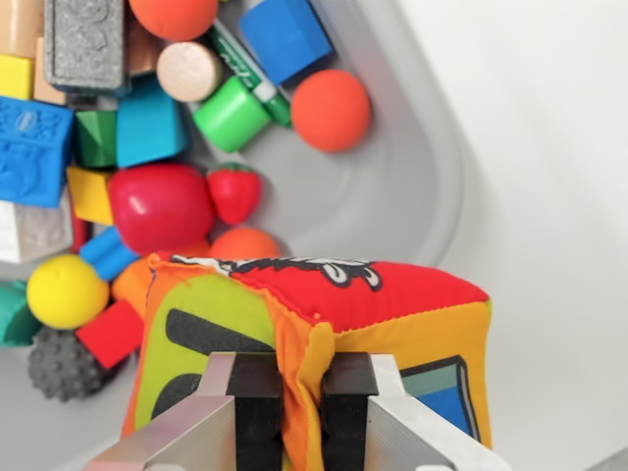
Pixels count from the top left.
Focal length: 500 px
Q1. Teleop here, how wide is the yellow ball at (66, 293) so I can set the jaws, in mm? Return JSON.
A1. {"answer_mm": 59}

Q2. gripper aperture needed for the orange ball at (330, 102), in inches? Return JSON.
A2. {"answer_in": 2.3}

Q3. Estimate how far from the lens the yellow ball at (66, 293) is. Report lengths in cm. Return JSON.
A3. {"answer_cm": 40.5}

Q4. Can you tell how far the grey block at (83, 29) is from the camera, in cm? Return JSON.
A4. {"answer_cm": 34.1}

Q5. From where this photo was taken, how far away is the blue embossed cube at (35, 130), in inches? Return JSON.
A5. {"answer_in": 13.9}

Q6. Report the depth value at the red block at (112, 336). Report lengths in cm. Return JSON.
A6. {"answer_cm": 42.3}

